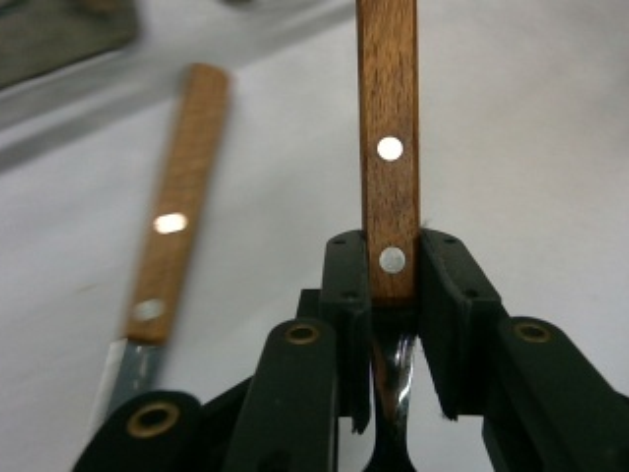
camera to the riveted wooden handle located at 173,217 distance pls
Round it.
I'd estimate 14 cm.
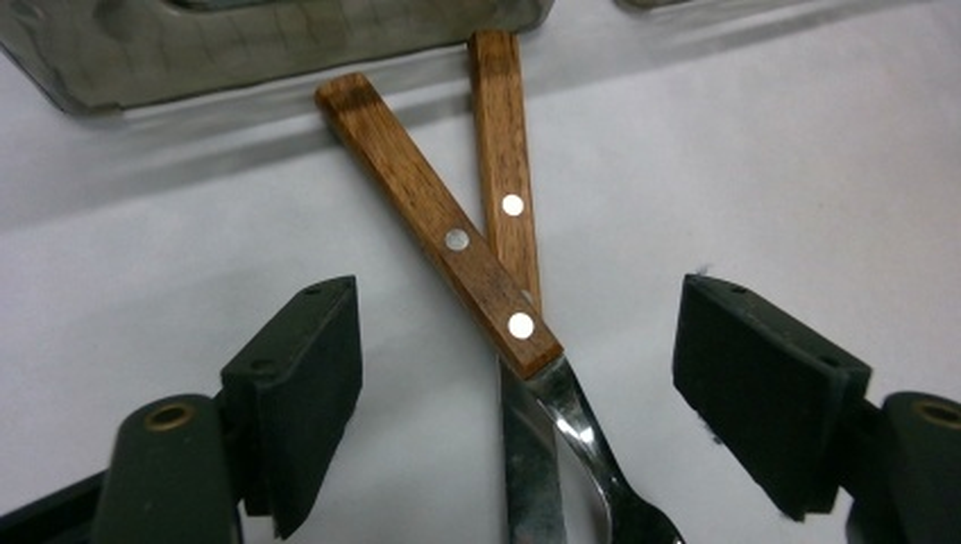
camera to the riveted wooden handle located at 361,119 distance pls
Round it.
I'd estimate 13 cm.
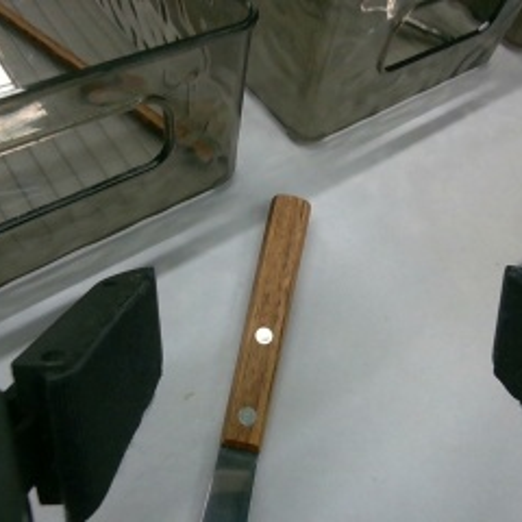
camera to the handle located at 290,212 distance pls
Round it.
I'd estimate 19 cm.
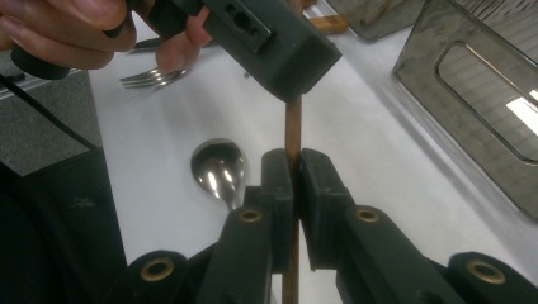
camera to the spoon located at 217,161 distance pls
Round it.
I'd estimate 20 cm.
